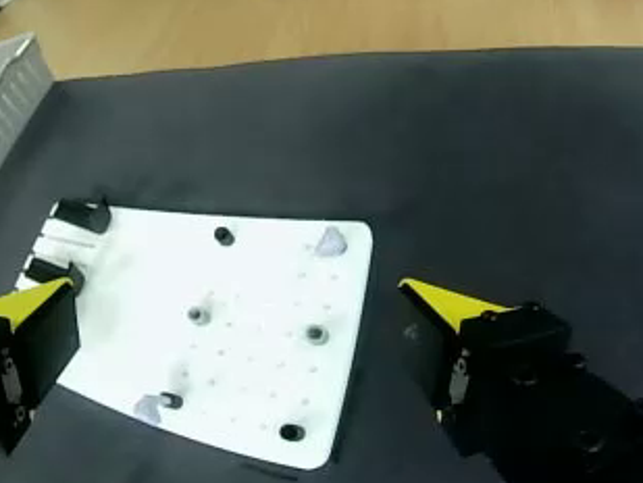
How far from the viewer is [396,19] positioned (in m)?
1.495

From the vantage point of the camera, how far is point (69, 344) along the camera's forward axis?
101 mm

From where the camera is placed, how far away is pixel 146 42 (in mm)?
1849

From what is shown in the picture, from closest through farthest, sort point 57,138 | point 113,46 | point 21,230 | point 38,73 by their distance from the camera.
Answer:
point 21,230, point 57,138, point 38,73, point 113,46

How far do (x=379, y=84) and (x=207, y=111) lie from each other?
0.538ft

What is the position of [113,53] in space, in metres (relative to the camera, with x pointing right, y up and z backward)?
(-1.045, 0.923, -1.892)

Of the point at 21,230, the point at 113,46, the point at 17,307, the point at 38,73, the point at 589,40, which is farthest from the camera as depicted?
the point at 113,46

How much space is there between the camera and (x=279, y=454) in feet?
0.774

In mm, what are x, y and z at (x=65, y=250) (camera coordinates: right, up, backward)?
(-220, -18, -341)

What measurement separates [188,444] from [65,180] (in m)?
0.300

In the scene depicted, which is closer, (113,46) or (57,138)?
(57,138)

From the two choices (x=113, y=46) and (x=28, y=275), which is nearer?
(x=28, y=275)

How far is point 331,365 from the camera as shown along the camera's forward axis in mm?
255

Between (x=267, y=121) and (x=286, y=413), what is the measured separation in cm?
23.8

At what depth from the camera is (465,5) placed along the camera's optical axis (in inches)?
56.69

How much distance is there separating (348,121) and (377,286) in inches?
5.52

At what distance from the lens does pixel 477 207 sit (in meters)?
0.283

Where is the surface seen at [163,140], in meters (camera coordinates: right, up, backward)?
(-0.148, 0.092, -0.387)

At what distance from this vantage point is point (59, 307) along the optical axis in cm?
9.5

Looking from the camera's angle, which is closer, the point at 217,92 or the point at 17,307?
the point at 17,307

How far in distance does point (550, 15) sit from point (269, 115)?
146.6 cm

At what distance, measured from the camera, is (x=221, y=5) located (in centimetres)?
183.6
